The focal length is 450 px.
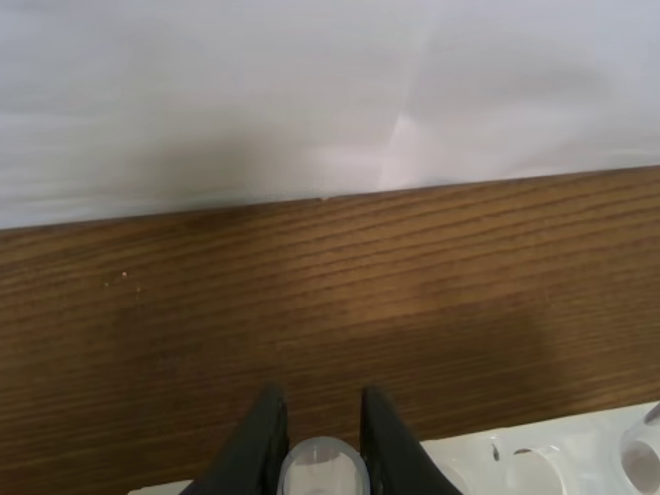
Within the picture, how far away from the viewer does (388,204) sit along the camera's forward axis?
0.898ft

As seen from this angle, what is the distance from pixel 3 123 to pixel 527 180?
288 millimetres

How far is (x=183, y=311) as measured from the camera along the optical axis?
229 millimetres

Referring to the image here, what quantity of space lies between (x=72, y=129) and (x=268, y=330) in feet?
0.430

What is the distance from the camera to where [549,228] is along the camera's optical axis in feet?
0.893

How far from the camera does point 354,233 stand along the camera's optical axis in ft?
0.856

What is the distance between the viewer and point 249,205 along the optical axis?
0.266m

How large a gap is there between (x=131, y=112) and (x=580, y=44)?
20.9 cm

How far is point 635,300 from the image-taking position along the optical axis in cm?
25.0

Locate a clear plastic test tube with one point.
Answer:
(323, 465)

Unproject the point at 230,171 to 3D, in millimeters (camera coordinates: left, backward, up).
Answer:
(54, -240, 41)

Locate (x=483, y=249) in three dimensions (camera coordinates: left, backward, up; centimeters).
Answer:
(-8.9, -26.1, -0.1)

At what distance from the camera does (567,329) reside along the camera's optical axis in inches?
9.38

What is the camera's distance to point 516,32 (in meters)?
0.198

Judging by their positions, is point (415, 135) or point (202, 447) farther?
point (415, 135)

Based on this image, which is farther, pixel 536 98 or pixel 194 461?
pixel 536 98

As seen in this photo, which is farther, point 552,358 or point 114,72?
point 552,358

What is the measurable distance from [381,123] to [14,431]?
0.225 metres
